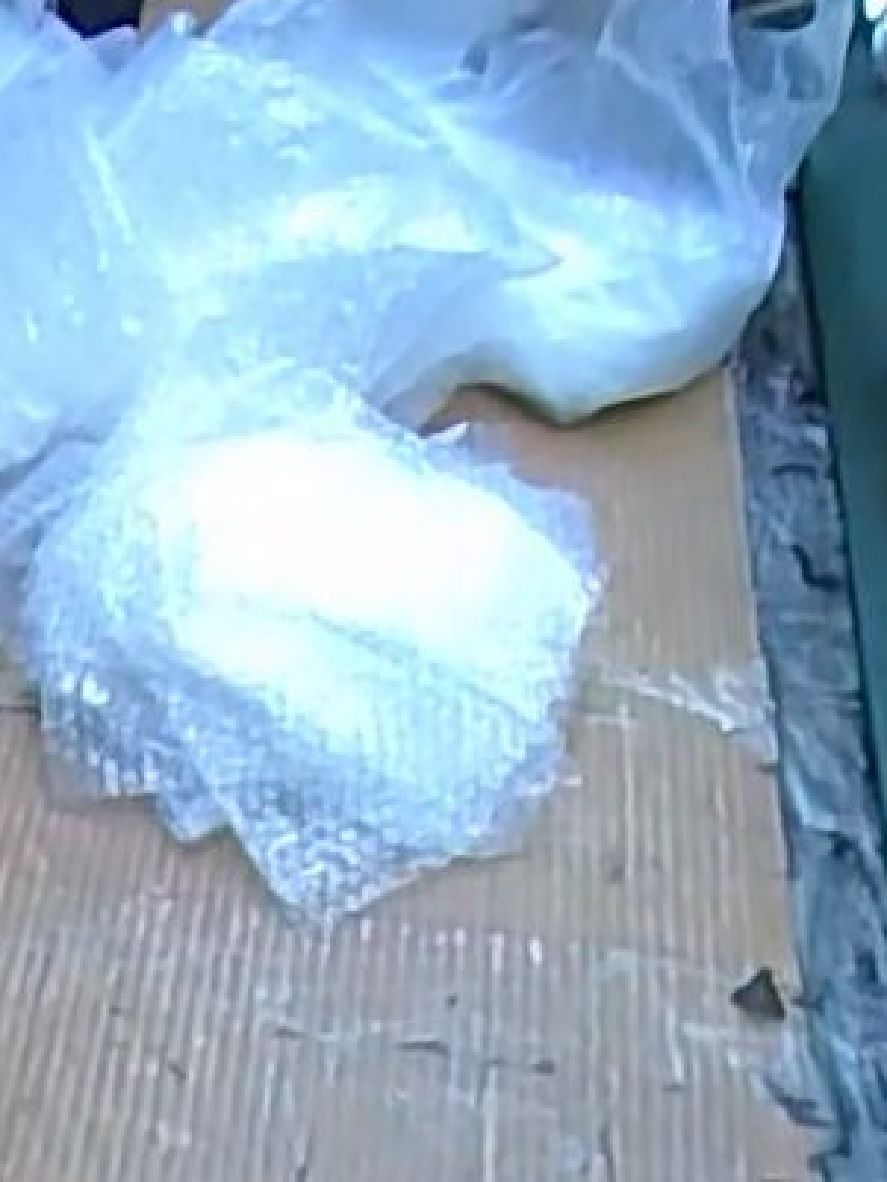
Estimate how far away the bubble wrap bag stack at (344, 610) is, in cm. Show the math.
Edges: (71, 496), (556, 778)
Actual size: about 20.2 cm
Apparent size = sqrt((556 - 71)^2 + (778 - 496)^2) = 561 px
Focal length: about 1970 px
Distance = focal length * actual size / apparent size = 1970 * 20.2 / 561 = 70.9 cm
